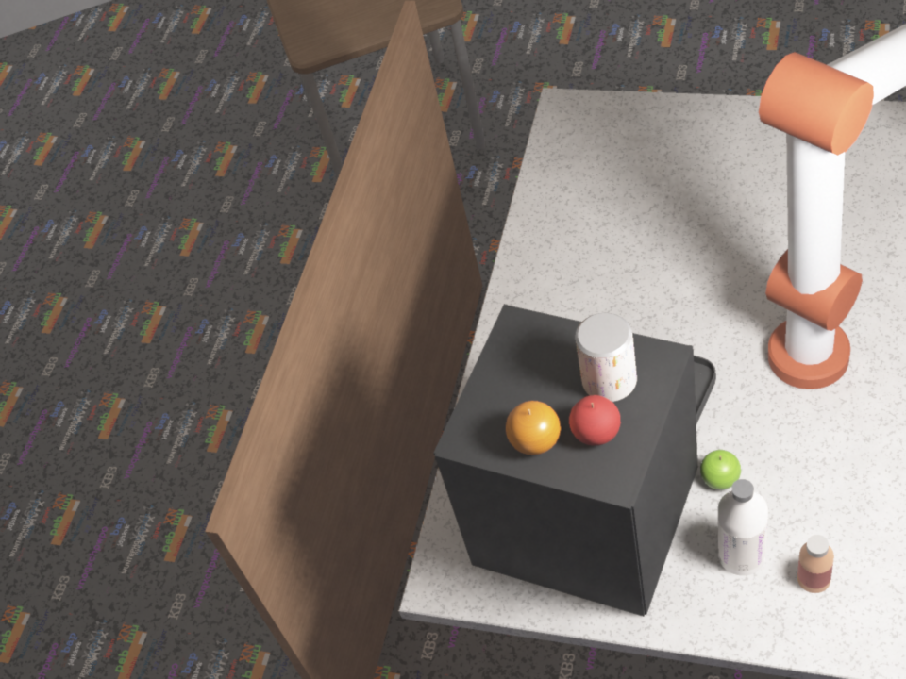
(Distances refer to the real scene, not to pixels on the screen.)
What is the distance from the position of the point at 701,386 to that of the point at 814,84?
654 millimetres

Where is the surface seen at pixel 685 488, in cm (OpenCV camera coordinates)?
(35.4, 22.6, 201.7)

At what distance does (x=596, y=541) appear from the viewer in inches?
71.15

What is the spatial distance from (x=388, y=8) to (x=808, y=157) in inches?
67.81

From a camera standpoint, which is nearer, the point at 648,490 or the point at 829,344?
the point at 648,490

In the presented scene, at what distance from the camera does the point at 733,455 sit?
2030mm

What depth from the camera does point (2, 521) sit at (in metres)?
3.073

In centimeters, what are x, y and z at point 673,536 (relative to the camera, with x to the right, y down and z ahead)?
(33.4, 29.8, 201.0)

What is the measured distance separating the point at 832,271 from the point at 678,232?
47.1cm

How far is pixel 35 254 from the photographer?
3.582 meters

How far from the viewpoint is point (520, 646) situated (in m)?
2.676

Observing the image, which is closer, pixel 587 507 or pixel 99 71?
pixel 587 507

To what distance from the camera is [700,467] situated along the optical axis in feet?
6.691

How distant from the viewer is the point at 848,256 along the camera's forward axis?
7.470 ft

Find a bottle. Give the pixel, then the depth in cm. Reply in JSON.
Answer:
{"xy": [815, 564], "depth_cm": 186.2}

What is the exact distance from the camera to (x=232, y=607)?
283.8 cm

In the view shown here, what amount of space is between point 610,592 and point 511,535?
17.0 cm

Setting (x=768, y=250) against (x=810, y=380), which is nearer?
(x=810, y=380)
